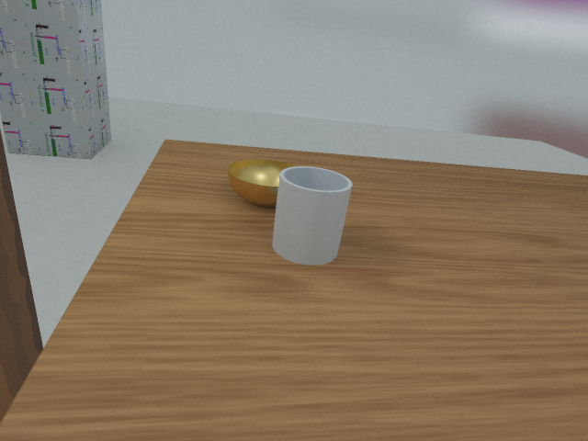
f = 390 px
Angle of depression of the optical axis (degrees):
25 deg
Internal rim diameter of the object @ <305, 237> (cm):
7 cm
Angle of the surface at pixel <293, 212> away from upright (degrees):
0 deg
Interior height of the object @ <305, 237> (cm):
8 cm
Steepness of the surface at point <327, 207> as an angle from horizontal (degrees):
90 deg
